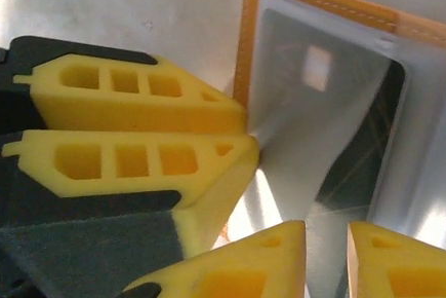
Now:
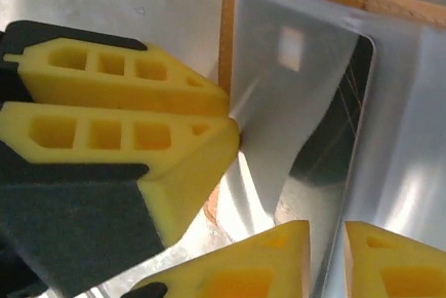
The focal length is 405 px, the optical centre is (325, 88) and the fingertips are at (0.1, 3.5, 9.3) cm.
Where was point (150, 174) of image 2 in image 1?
[182, 201]
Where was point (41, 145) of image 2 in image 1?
[69, 176]
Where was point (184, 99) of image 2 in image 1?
[200, 115]
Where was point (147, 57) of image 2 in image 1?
[159, 71]
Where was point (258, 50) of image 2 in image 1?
[282, 68]
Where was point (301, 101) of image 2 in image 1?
[328, 121]
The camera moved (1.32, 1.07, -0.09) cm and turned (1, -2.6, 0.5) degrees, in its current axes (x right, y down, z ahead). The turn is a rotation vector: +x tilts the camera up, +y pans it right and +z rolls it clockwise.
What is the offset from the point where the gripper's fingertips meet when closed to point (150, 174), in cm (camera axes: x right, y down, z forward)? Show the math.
Match in image 1: (182, 201)
Lens distortion: small
Without the rotation = (182, 201) rotated by (-1, 2.6, -0.5) degrees = (203, 208)
Shift in x = 203 - 150 = 53 px
Pixels from centre = 203 - 325 = -122 px
Depth = (focal length · move right - pixels from centre · move ahead) / shift = (405 · 1.32 - (-122) · (-0.09)) / 53 = (534.6 - 10.98) / 53 = 523.62 / 53 = 9.9 cm
Right of the camera = (x - centre x) · depth / focal length = (150 - 325) · 9.9 / 405 = -4.3 cm
Down from the camera = (y - centre y) · depth / focal length = (174 - 88) · 9.9 / 405 = 2.1 cm
From the fingertips = (right, down, depth) - fingertips = (-4.3, 2.1, 9.9) - (0.1, 3.5, 9.3) = (-4.4, -1.4, 0.6) cm
If I closed now, would that point be between the fingertips? maybe
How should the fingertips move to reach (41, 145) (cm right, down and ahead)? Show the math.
Match in image 1: (69, 176)
Lens distortion: small
Without the rotation = (69, 176) rotated by (-1, 2.6, -0.5) degrees = (94, 183)
Shift in x = 94 - 41 = 53 px
Pixels from centre = 94 - 325 = -231 px
Depth = (focal length · move right - pixels from centre · move ahead) / shift = (405 · 1.32 - (-231) · (-0.09)) / 53 = (534.6 - 20.79) / 53 = 513.81 / 53 = 9.7 cm
Right of the camera = (x - centre x) · depth / focal length = (41 - 325) · 9.7 / 405 = -6.8 cm
Down from the camera = (y - centre y) · depth / focal length = (145 - 88) · 9.7 / 405 = 1.4 cm
From the fingertips = (right, down, depth) - fingertips = (-6.8, 1.4, 9.7) - (0.1, 3.5, 9.3) = (-6.9, -2.1, 0.4) cm
If I closed now, would that point be between the fingertips? no
